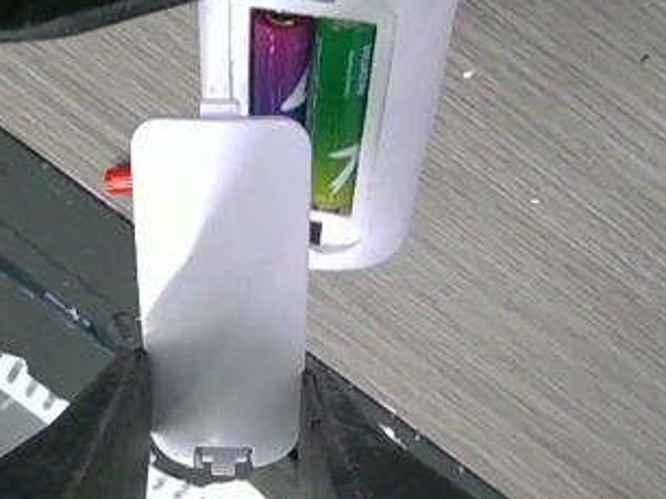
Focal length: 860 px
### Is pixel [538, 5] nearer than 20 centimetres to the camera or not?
no

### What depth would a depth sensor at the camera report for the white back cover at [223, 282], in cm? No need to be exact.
13 centimetres

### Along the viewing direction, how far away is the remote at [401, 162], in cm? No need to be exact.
16 centimetres

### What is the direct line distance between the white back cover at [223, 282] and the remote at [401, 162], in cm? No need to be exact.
5 centimetres

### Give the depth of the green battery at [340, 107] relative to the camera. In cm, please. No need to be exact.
15 centimetres

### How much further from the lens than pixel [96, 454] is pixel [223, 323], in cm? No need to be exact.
4 centimetres

